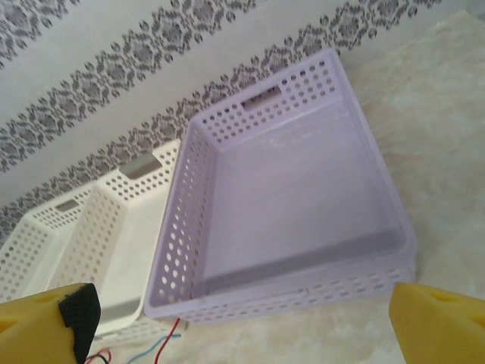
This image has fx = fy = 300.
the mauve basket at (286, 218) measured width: 256 millimetres
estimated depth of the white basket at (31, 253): 649 millimetres
